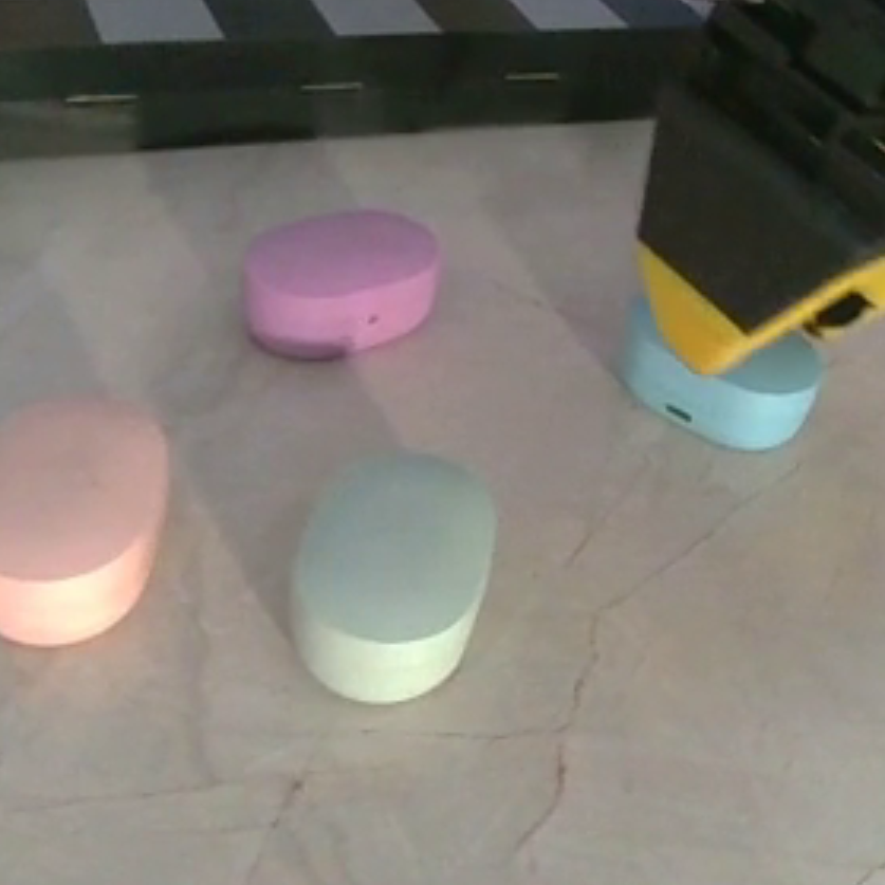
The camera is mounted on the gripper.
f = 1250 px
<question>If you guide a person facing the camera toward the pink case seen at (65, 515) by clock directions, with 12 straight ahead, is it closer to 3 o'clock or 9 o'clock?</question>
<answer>3 o'clock</answer>
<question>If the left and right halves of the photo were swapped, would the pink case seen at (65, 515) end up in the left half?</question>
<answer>No</answer>
